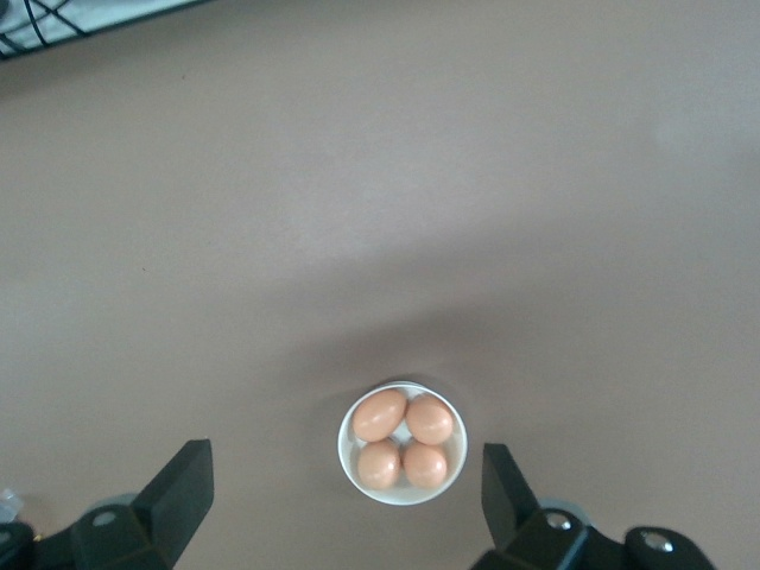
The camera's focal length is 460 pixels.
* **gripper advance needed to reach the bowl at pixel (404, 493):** 0.256 m
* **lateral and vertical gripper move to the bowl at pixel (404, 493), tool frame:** Right: 0.034 m / down: 0.168 m
